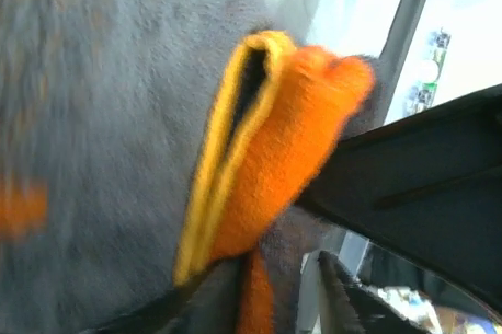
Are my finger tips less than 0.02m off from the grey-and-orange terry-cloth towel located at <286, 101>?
no
